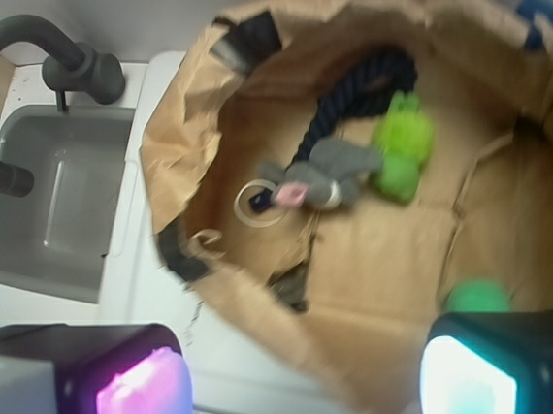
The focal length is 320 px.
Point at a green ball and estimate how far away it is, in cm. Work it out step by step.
Location: (472, 295)
Endpoints: (448, 296), (508, 296)
Size in pixels = 508 - 448 = 60 px
Physical size ≈ 3.9 cm
Depth = focal length × physical size / size in pixels = 320 × 3.9 / 60 = 20.8 cm
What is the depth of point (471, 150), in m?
0.252
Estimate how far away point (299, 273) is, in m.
0.241
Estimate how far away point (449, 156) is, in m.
0.253
